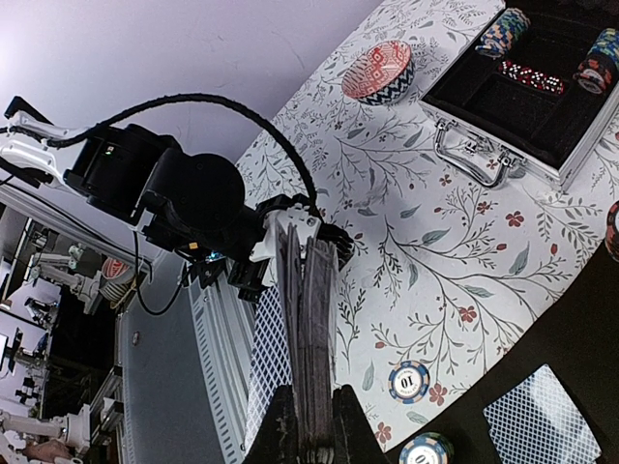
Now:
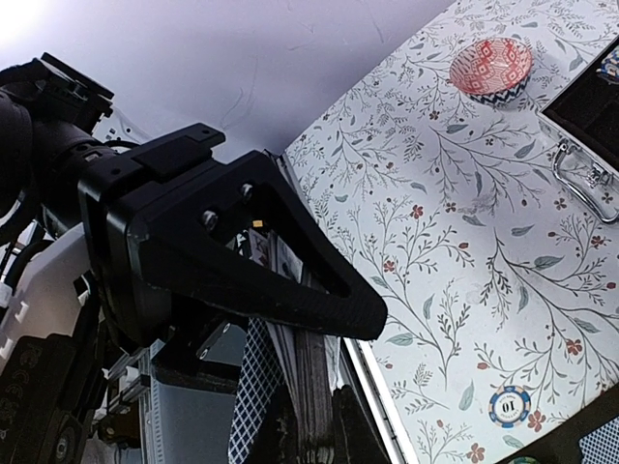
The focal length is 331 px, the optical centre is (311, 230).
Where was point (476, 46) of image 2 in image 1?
[367, 55]
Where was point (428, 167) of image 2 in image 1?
[331, 172]
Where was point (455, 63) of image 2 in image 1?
[347, 73]
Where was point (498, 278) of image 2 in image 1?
[389, 260]
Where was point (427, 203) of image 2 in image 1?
[328, 204]
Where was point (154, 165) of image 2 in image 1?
moved
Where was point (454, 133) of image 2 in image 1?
[353, 138]
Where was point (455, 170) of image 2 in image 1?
[352, 170]
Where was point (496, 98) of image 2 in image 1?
[380, 96]
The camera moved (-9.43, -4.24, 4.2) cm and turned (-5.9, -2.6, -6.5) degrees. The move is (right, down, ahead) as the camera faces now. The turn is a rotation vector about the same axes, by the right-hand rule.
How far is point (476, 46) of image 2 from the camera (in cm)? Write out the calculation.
Same point in image 1: (367, 55)
Lens distortion: too large to triangulate
Depth ≈ 37.5 cm
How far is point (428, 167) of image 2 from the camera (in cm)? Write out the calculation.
Same point in image 1: (331, 172)
Lens distortion: too large to triangulate
Depth ≈ 41.7 cm
